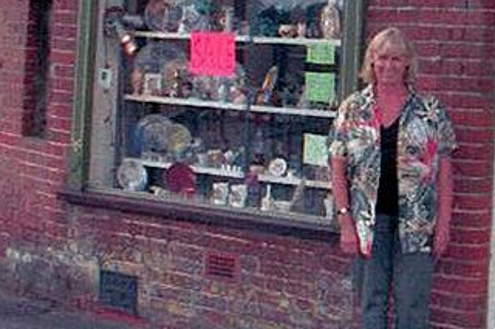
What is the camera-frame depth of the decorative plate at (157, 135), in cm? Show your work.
Opposite edges: (154, 113), (154, 156)
True size parallel to the image plane ≈ 28.0 cm
Size in the image = 156 - 113 = 43 px
Focal length ≈ 1360 px
Distance = focal length · true size / size in the image = 1360 · 28.0 / 43 = 885.6 cm
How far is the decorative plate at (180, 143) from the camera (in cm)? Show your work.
Opposite edges: (179, 123), (179, 161)
True size parallel to the image plane ≈ 24.4 cm
Size in the image = 161 - 123 = 38 px
Distance = focal length · true size / size in the image = 1360 · 24.4 / 38 = 873.3 cm
